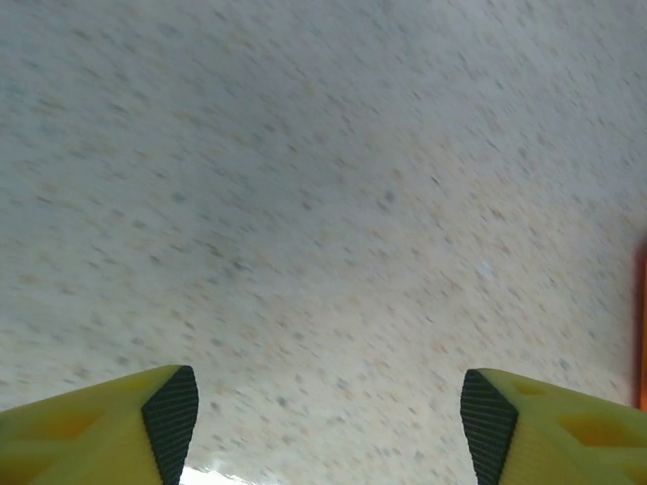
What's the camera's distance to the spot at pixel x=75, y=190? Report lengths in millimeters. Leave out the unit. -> 151
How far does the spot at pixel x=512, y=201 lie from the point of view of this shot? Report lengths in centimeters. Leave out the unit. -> 21.0
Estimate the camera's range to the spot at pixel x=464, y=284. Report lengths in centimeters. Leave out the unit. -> 19.9
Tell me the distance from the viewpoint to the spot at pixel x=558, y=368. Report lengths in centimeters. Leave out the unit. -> 21.4
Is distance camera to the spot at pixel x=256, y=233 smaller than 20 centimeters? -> yes
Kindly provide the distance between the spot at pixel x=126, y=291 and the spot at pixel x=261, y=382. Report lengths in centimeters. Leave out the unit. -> 6.6
